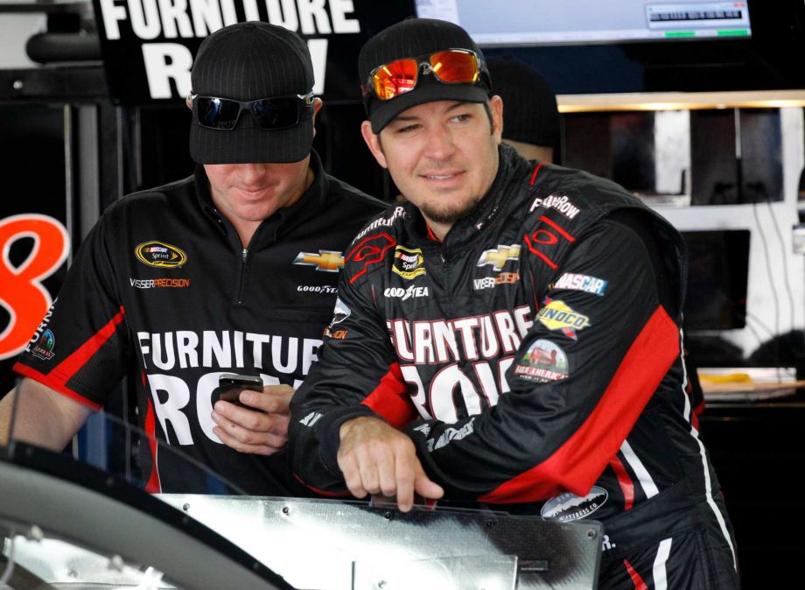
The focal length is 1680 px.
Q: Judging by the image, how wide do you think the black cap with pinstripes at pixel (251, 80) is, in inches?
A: 7.0 inches
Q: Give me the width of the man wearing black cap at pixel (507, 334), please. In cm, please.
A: 50.7 centimeters
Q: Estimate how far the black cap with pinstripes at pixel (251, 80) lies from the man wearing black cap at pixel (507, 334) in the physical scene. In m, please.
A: 0.472 meters
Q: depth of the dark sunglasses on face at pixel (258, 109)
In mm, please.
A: 2116 millimeters
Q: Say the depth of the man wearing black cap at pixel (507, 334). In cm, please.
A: 194.9 centimeters
